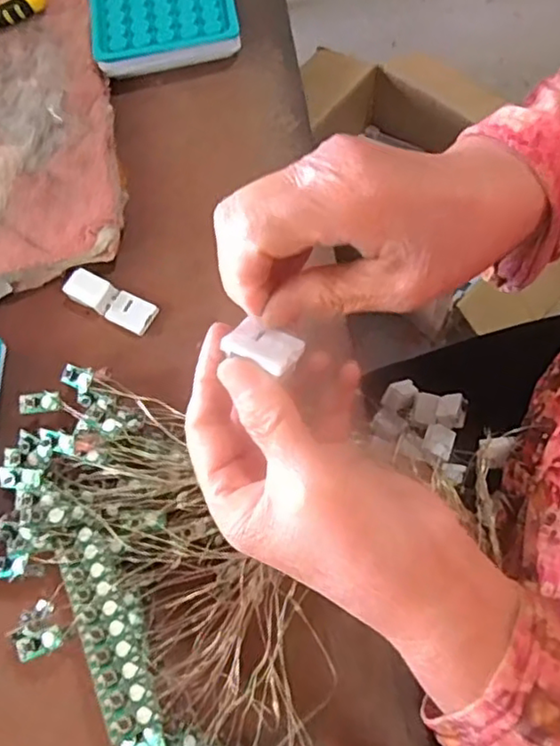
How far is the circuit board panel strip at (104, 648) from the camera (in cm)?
28.5
